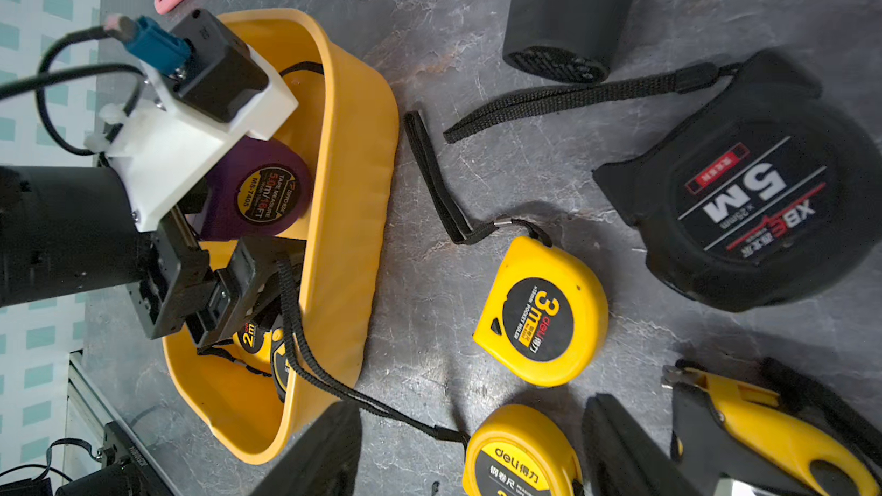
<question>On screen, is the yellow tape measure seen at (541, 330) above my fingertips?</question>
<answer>yes</answer>
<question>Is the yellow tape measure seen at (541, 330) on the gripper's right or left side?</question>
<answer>right</answer>
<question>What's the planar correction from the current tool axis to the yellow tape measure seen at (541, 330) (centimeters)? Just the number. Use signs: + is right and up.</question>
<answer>3.1, -2.6</answer>
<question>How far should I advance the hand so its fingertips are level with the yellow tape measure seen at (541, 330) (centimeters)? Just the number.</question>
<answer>6.5</answer>
